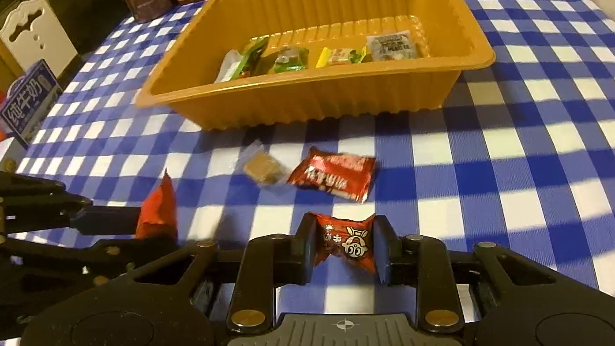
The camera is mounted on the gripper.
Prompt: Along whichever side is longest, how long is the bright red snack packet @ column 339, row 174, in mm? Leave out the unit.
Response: 50

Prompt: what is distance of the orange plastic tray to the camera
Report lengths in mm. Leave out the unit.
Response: 357

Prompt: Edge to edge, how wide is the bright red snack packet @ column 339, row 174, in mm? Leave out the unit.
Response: 27

